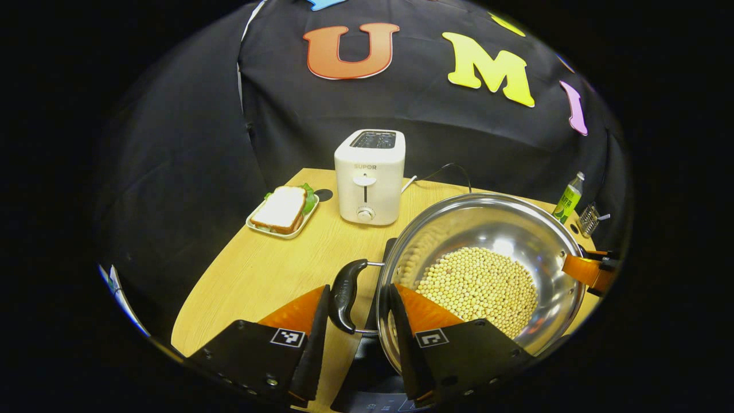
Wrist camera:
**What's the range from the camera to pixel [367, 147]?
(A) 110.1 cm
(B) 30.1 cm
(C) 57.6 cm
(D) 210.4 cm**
(B) 30.1 cm

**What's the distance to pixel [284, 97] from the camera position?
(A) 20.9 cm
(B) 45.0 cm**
(B) 45.0 cm

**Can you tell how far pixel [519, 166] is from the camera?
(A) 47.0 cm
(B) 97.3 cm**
(A) 47.0 cm

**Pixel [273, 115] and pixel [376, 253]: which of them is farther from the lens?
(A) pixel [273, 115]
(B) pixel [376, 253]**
(A) pixel [273, 115]

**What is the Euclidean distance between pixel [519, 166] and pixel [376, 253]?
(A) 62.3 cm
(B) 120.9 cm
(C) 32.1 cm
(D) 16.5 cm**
(A) 62.3 cm

